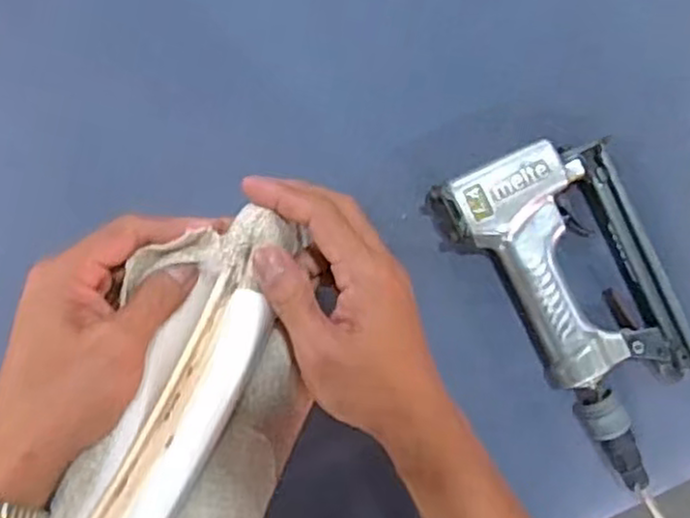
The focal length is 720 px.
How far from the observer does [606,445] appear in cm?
50.3

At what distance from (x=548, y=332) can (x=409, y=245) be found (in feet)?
0.395

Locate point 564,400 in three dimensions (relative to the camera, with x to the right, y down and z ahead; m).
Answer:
(0.164, 0.104, 0.527)

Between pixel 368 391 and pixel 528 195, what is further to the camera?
pixel 528 195

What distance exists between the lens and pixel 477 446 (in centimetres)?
36.6

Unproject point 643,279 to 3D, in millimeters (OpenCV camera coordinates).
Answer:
(213, 14, 496)

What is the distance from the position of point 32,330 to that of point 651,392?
40.8cm

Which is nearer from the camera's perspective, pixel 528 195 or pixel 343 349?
pixel 343 349

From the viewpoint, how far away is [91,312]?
0.347m

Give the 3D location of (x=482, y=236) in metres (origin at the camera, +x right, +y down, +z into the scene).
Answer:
(0.098, -0.017, 0.499)

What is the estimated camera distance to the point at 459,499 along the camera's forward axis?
34.8cm

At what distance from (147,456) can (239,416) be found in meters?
0.054

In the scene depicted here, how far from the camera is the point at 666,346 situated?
19.61 inches

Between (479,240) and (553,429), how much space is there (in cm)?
15.3

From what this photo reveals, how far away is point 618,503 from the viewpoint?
1.691 ft

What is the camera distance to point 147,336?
34.8 cm

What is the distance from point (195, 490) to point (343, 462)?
0.187 metres

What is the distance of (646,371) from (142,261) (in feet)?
1.169

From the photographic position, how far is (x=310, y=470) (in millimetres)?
561

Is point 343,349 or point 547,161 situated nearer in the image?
point 343,349

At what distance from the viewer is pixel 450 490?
1.145 ft
